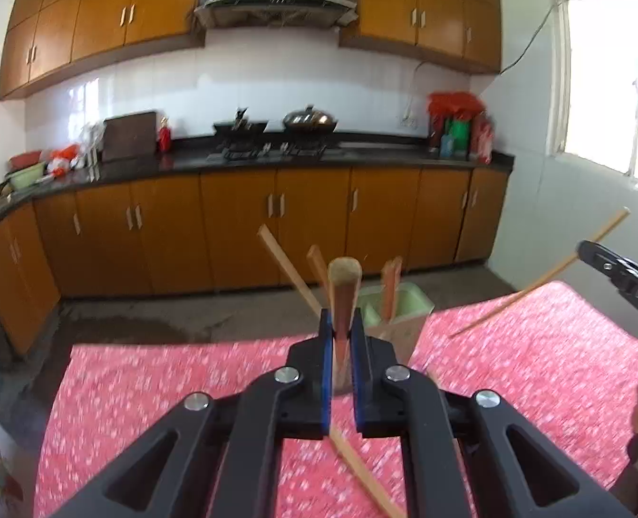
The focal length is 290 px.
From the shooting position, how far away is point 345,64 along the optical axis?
1.66 meters

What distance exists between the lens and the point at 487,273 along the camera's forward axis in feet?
6.32

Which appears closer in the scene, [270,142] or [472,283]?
[270,142]

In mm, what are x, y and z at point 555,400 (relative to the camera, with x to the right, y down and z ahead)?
(393, 251, 330)

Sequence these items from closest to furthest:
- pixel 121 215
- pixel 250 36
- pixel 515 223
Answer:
pixel 121 215
pixel 250 36
pixel 515 223

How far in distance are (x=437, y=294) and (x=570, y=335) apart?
4.089 feet

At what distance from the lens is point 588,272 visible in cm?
109.8

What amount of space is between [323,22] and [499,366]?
1.93 metres

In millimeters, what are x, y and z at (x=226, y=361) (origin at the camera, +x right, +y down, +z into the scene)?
(-155, 170, 445)

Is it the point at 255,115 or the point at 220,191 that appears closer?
the point at 220,191

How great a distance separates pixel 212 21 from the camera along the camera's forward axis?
1.20m

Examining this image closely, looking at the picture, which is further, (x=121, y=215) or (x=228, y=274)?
(x=228, y=274)

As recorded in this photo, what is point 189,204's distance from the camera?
1340mm

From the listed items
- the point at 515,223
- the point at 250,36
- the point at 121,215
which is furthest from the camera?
the point at 515,223

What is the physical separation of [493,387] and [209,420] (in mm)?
485

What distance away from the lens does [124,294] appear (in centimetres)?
149.6

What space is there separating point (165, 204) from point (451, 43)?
6.392 feet

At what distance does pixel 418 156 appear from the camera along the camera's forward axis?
1.63 metres

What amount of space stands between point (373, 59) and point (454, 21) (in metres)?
0.65

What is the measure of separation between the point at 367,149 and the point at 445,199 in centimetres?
56.8

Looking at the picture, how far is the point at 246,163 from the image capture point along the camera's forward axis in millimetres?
1321

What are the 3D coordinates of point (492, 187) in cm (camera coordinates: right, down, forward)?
(115.9, -47.2, 167.3)

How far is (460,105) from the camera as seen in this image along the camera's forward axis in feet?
5.57
